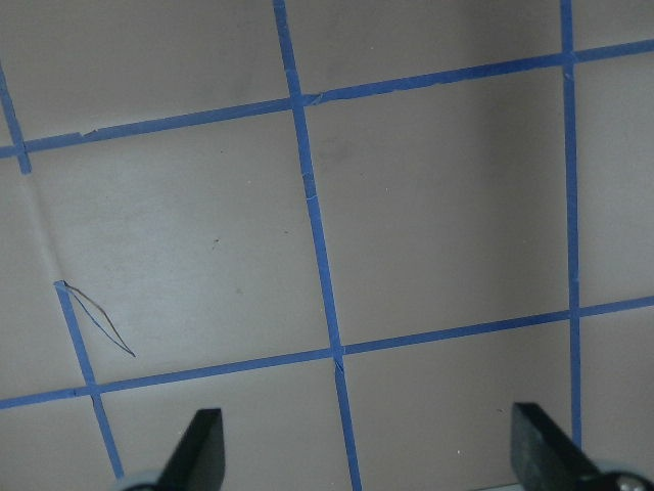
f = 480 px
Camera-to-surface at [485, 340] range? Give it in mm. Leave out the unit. 476
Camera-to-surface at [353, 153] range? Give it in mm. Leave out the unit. 426
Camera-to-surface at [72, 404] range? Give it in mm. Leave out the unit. 478
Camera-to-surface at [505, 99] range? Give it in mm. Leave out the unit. 419
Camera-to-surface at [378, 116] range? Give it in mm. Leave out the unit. 419
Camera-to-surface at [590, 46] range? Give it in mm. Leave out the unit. 410
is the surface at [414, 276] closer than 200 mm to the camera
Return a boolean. False
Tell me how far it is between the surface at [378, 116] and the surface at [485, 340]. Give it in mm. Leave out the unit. 244
